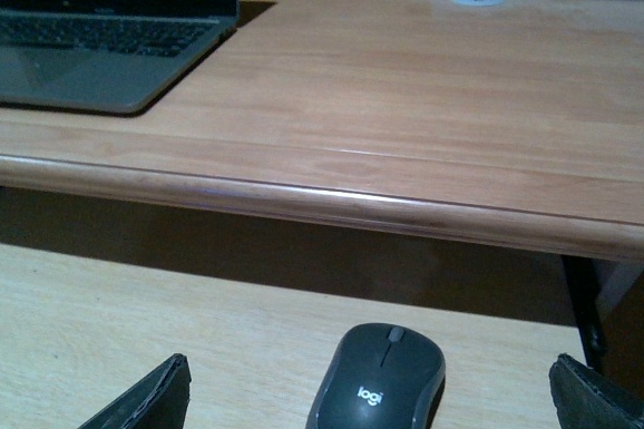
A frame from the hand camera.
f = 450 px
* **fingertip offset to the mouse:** Right by 1 centimeter, down by 9 centimeters, forward by 7 centimeters.
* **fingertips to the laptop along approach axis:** 34 centimeters.
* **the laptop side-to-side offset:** Left by 21 centimeters.
